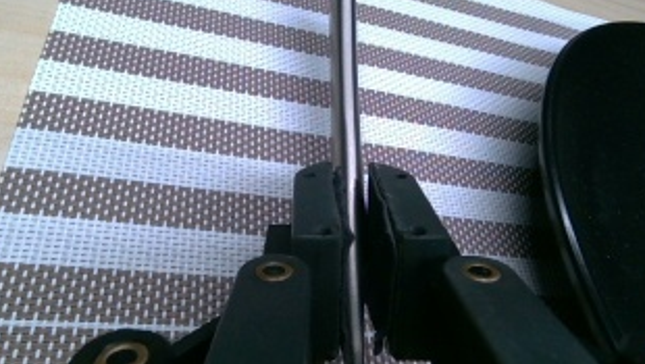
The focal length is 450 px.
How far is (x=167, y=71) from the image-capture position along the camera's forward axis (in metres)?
0.13

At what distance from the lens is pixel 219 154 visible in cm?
12.0

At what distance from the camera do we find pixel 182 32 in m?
0.14

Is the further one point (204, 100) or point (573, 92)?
point (573, 92)

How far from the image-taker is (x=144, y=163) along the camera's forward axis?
0.11 meters

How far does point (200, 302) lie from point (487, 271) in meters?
0.06

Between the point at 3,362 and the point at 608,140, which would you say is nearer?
the point at 3,362

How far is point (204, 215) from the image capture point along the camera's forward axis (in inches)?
4.33

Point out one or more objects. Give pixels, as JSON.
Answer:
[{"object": "slim metal utensil", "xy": [344, 78]}]

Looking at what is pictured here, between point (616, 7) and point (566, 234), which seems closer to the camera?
point (566, 234)

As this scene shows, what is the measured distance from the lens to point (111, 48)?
0.414ft

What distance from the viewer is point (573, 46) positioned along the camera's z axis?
0.510 ft

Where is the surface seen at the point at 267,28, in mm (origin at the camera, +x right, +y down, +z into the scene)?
(-19, -51, 150)

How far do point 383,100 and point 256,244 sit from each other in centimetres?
6.8

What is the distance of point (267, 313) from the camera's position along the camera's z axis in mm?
61

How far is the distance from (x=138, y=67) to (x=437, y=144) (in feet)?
0.31

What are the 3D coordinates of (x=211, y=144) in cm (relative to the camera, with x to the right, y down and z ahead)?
(-3.0, -1.0, 12.1)
